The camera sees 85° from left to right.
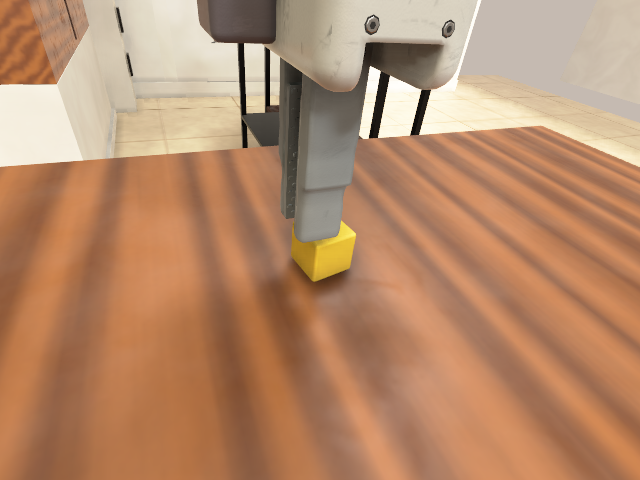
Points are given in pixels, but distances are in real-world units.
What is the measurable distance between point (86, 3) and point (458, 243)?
2787mm

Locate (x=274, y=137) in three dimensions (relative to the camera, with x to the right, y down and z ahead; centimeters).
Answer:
(-23.9, -53.7, 183.5)

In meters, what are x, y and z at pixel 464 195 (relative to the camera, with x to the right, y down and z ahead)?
(0.128, -0.039, 0.309)

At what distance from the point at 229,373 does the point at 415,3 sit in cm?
15.1

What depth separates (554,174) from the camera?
0.364m

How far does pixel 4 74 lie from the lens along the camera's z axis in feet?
3.634

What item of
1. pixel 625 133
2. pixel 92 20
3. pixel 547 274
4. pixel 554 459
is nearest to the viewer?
pixel 554 459

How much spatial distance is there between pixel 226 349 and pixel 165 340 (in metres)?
0.029

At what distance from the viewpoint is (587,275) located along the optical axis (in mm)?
234

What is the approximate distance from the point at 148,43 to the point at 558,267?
10.391 feet

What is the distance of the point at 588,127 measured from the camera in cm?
328.9

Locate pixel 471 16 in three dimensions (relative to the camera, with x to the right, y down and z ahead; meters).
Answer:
(0.042, -0.062, 0.097)

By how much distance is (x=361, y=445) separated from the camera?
5.37 inches

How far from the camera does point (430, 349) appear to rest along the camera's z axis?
175 mm

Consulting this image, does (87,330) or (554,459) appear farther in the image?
(87,330)

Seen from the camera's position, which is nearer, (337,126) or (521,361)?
(337,126)

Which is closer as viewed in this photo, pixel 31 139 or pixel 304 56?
pixel 304 56

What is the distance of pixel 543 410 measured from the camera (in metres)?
0.155

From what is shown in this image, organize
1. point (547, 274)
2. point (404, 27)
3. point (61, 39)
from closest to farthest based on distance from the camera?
1. point (404, 27)
2. point (547, 274)
3. point (61, 39)

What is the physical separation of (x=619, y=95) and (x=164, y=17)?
529.7 centimetres

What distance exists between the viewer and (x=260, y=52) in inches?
116.52

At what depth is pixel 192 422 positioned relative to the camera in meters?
0.138

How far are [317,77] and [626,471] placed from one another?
0.186 metres
